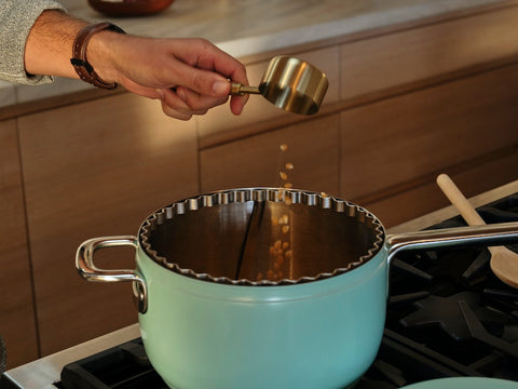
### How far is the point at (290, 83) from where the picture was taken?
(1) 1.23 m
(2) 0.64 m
1

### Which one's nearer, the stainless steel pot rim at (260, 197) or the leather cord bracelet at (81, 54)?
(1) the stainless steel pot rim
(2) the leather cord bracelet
1

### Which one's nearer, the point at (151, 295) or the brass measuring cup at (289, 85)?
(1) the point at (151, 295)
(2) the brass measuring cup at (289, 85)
1

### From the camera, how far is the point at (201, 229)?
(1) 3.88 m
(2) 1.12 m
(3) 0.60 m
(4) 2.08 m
2

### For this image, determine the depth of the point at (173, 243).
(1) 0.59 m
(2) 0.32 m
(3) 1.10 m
3

